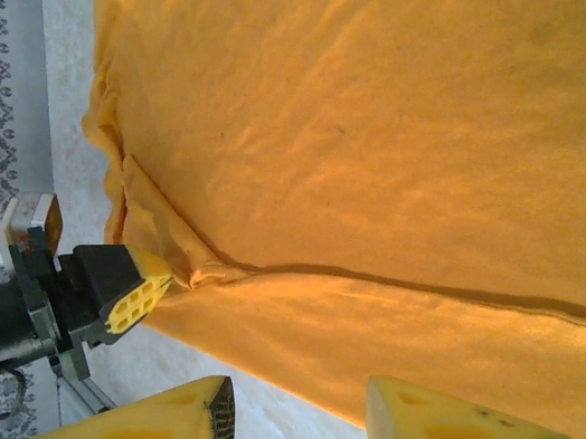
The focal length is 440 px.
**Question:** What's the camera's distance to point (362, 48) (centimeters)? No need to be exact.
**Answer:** 22 cm.

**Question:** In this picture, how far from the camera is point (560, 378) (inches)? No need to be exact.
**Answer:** Looks like 7 in.

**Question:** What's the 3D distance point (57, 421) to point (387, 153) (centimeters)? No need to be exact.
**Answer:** Best guess: 77 cm.

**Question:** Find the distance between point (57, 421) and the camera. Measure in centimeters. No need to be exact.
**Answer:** Roughly 73 cm from the viewpoint.

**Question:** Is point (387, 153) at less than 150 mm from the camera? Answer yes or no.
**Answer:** No

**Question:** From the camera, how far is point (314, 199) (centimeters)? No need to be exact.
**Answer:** It's about 25 cm away.

